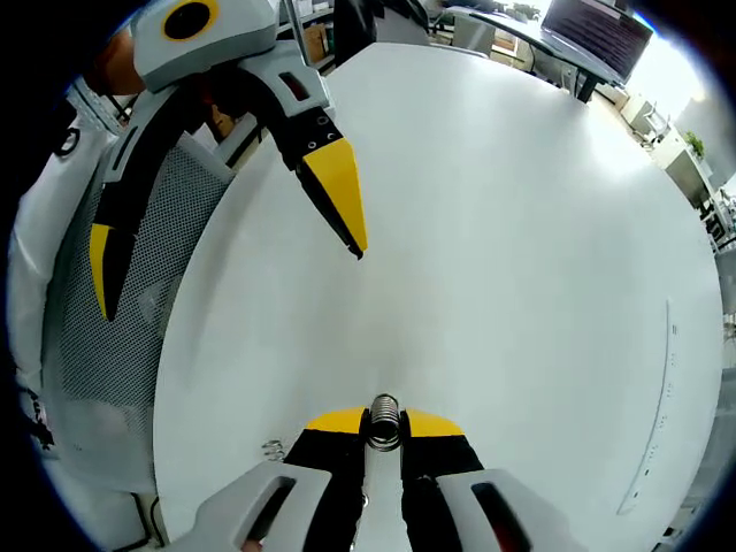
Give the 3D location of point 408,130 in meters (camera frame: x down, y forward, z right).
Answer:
(-0.176, 0.218, 0.031)

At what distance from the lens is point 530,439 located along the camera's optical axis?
138 mm

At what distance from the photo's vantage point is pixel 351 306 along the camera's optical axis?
0.566 feet

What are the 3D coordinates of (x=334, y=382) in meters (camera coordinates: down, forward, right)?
(0.061, 0.159, -0.032)

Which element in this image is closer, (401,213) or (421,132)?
(401,213)

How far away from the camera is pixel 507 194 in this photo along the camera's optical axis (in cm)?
19.2

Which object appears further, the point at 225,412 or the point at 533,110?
the point at 533,110

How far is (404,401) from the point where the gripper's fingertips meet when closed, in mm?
33

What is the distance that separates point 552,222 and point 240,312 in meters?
0.290

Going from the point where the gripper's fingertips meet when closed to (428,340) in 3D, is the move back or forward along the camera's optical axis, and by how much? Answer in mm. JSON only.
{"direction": "forward", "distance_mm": 38}

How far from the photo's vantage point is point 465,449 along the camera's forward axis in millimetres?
70

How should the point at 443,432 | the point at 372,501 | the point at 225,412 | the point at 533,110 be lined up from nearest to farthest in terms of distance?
the point at 443,432 → the point at 372,501 → the point at 225,412 → the point at 533,110

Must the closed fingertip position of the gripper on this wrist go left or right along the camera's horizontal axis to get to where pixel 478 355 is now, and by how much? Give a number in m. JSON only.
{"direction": "right", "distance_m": 0.066}

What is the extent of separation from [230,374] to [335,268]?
122mm

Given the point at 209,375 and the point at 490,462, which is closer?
the point at 490,462

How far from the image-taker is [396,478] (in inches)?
5.44

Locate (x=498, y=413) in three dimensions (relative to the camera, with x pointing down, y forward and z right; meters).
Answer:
(0.087, 0.147, 0.086)

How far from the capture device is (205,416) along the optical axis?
153 mm

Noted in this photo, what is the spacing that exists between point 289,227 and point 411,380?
156mm

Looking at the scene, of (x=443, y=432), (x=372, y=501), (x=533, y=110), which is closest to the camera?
(x=443, y=432)

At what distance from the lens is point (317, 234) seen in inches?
7.45

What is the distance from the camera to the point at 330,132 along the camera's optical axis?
0.280 feet

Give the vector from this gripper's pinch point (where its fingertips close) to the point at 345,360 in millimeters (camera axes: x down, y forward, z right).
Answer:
(-16, 37, -28)

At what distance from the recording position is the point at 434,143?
21.2 cm

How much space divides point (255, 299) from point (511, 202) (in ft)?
0.778

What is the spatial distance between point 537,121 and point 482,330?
0.319m

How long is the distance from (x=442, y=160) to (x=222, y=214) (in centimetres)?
22.7
